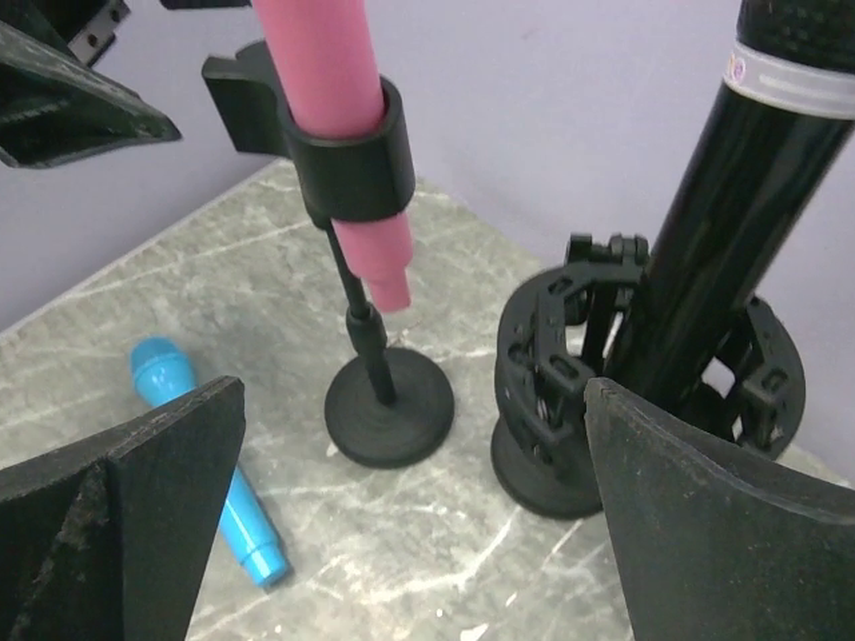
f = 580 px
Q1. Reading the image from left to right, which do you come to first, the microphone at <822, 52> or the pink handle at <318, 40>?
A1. The pink handle.

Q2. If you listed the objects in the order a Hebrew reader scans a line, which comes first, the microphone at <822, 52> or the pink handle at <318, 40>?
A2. The microphone.

